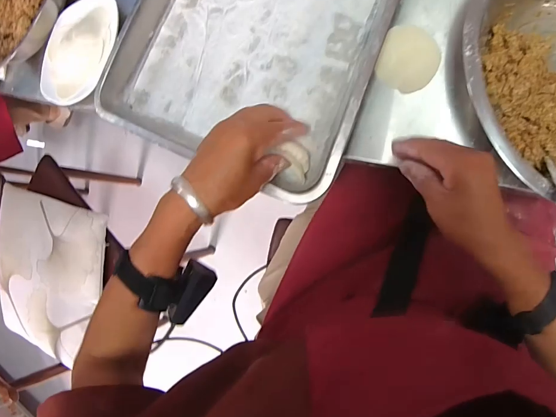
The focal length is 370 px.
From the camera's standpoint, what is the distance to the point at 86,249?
0.69m

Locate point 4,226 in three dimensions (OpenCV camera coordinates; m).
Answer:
(-0.687, 0.076, 0.736)

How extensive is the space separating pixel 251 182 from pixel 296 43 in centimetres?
18.9

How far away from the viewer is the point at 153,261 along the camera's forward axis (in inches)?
12.12

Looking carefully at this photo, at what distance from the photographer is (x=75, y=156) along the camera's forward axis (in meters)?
1.31

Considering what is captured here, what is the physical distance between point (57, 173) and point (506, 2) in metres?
0.93

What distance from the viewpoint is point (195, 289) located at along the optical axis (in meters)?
0.36

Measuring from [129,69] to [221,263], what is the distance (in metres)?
0.75

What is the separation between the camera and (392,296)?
1.120 feet

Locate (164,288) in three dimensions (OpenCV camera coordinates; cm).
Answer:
(-10.5, 7.5, 32.4)

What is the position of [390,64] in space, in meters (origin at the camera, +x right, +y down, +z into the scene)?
(0.123, -0.159, 0.373)

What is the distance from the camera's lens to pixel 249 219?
1102 mm

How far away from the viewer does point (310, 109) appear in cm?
40.2

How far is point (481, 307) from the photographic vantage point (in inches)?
12.36

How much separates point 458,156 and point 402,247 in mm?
130

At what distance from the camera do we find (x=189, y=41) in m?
0.45
